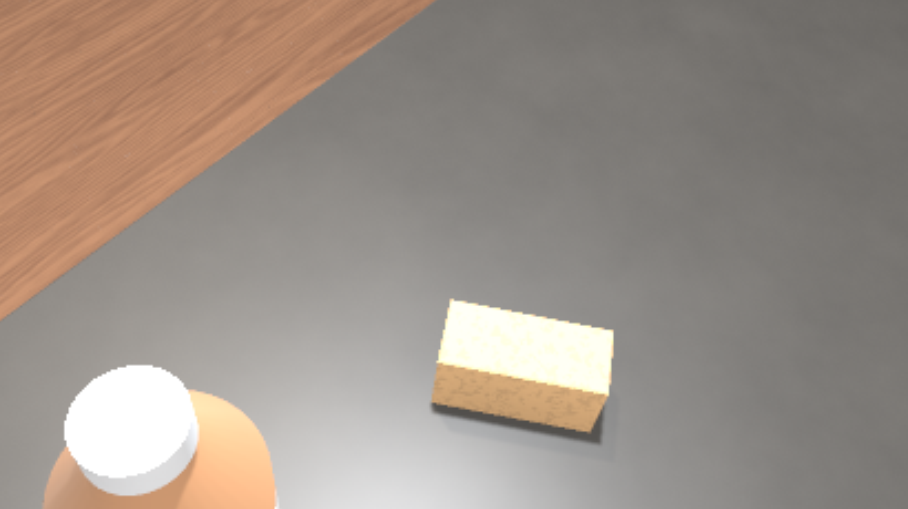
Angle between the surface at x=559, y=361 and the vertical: 90 deg
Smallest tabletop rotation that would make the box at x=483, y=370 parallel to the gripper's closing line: 9 deg
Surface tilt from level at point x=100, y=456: 0 deg
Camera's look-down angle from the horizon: 56 deg
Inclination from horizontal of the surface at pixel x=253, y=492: 60 deg
